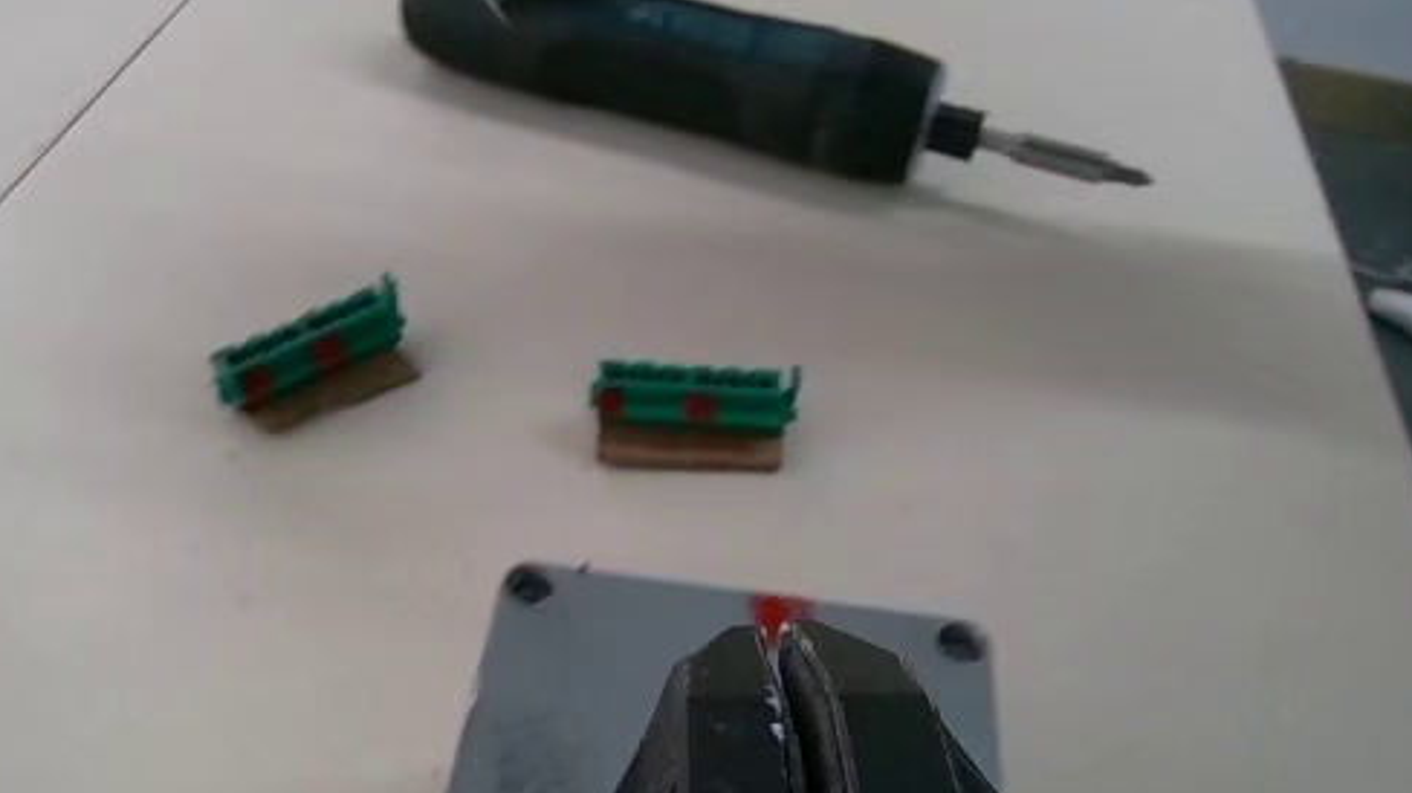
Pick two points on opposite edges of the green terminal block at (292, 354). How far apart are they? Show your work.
Real span ~ 4.4 cm
Edges: (218, 388), (398, 308)
Span in pixels = sqrt((398 - 218)**2 + (388 - 308)**2) = 197 px
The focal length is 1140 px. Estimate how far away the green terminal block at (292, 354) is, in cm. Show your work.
Depth = focal length * real span / span in pixels = 1140 * 4.4 / 197 = 25.5 cm
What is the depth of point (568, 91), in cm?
33.2
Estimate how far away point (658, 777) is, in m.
0.073
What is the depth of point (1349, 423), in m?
0.283
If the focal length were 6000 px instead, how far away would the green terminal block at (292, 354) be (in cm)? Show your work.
Depth = focal length * real span / span in pixels = 6000 * 4.4 / 197 = 134.0 cm
